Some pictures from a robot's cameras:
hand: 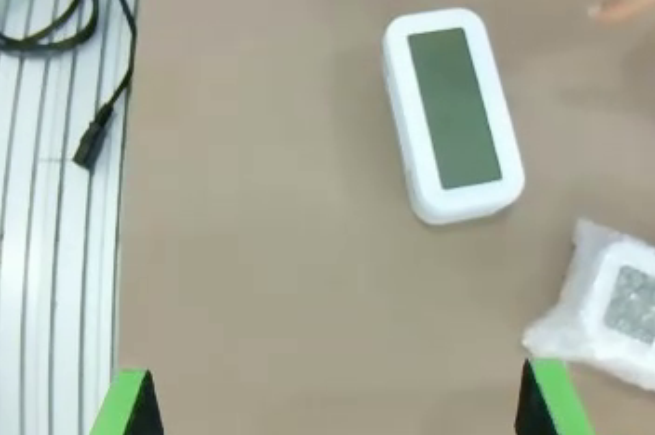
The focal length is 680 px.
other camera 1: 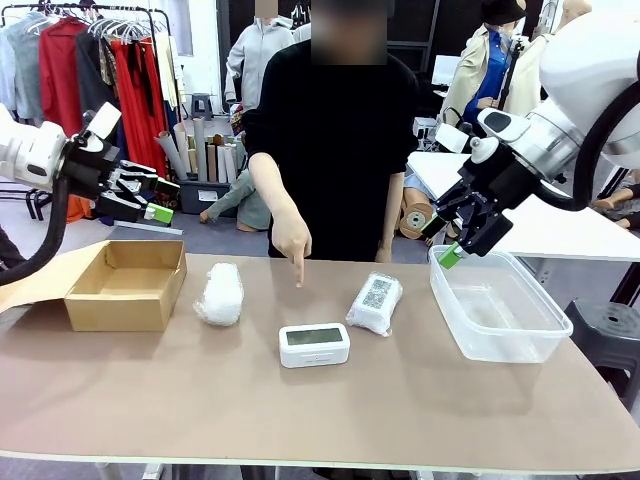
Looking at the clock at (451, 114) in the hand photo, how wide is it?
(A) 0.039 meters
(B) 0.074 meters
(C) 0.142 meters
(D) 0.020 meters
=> B
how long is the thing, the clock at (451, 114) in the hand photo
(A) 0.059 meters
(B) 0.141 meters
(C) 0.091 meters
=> B
